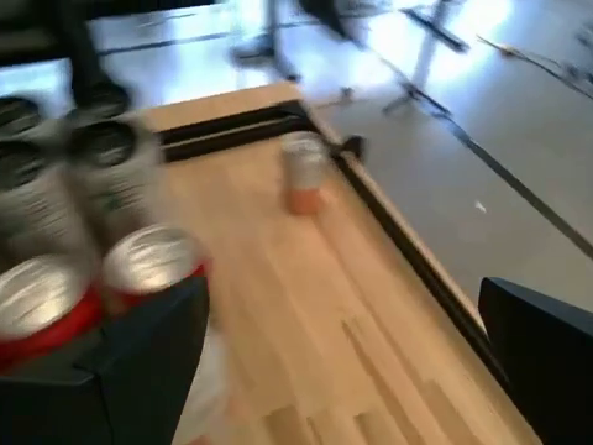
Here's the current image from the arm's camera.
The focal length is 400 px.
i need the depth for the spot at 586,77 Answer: ~2.750 m
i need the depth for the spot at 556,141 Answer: ~2.256 m
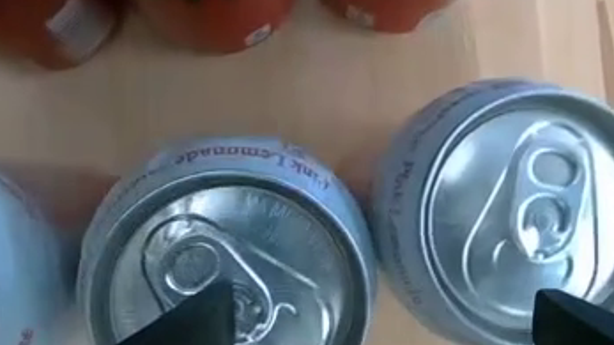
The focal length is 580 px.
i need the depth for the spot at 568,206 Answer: ~0.117 m
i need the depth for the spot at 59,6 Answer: ~0.180 m
